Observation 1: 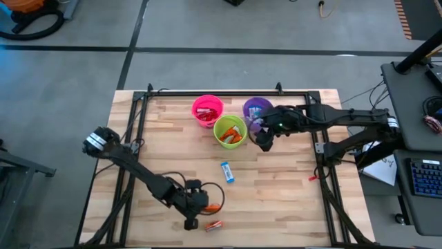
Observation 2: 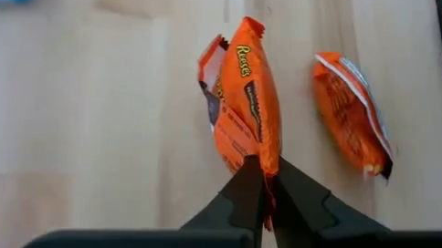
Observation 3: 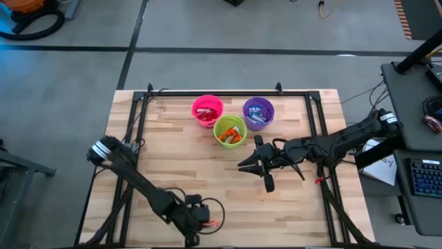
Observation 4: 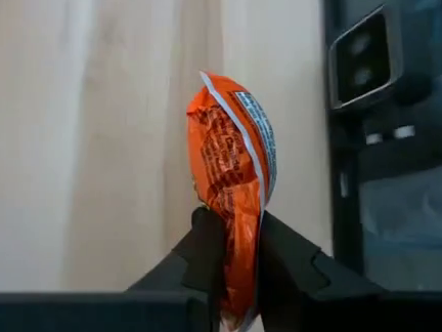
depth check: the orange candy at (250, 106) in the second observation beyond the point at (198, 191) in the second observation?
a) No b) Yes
a
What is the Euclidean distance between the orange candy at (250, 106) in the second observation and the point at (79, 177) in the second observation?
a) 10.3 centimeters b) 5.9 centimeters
a
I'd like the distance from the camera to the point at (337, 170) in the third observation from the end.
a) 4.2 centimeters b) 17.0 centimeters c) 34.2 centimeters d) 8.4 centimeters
b
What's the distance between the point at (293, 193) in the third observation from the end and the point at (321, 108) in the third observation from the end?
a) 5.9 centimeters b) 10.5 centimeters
b
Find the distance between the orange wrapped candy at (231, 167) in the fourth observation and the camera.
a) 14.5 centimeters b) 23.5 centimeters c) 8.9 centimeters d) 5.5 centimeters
c
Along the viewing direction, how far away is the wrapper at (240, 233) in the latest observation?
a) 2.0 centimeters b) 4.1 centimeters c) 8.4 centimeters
c
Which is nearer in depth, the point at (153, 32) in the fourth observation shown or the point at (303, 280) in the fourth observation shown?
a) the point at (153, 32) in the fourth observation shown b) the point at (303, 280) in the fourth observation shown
b
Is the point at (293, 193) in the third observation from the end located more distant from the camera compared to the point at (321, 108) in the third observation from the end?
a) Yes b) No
b
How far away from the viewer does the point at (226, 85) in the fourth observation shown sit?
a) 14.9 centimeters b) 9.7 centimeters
b
